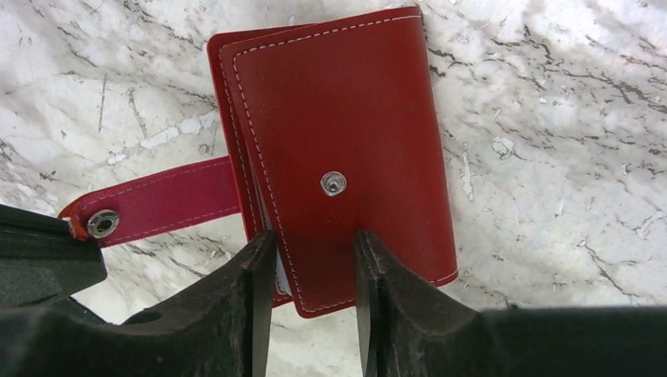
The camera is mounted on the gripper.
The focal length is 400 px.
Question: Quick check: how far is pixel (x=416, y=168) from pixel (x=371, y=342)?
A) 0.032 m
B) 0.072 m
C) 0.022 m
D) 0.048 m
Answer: B

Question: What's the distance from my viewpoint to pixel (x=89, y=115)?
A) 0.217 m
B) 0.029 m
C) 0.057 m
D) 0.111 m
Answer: A

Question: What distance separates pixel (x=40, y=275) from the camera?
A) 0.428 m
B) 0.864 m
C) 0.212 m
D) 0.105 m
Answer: D

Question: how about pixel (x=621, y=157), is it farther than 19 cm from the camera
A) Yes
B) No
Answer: B

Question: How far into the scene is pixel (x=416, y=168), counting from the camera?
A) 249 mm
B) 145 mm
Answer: B

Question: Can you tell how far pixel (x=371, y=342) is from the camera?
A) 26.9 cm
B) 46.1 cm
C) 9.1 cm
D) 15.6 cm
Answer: C

